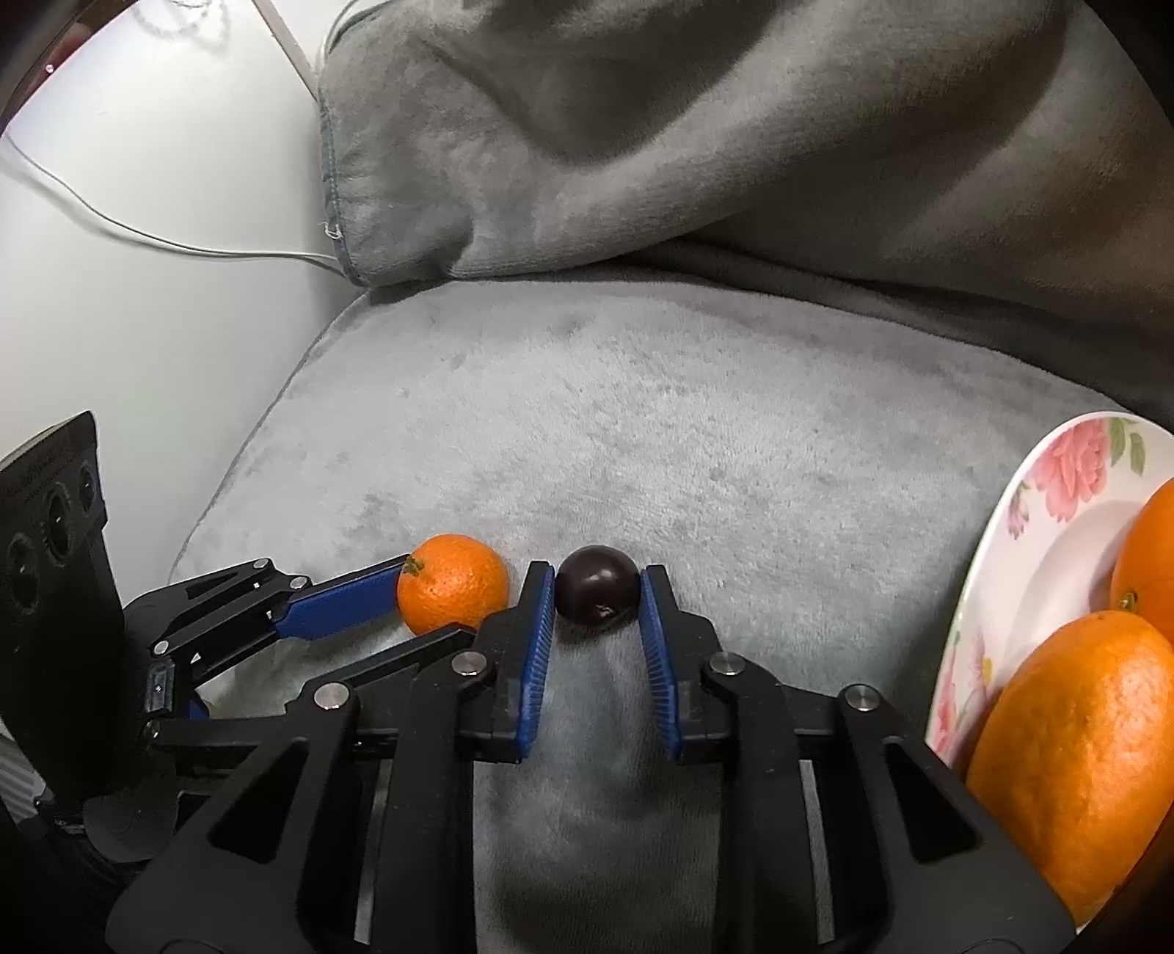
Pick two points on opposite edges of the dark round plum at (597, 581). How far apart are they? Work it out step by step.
Actual size ≈ 2.4 cm
Edge pixels: (597, 545), (597, 630)
Size in pixels = 630 - 545 = 85 px
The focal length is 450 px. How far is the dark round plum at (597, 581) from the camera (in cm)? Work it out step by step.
Depth = focal length × actual size / size in pixels = 450 × 2.4 / 85 = 12.7 cm
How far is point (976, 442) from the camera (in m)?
0.11
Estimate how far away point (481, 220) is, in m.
0.22
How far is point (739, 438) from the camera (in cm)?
14.6
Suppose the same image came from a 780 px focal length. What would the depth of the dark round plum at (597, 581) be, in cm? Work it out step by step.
Depth = focal length × actual size / size in pixels = 780 × 2.4 / 85 = 22.0 cm
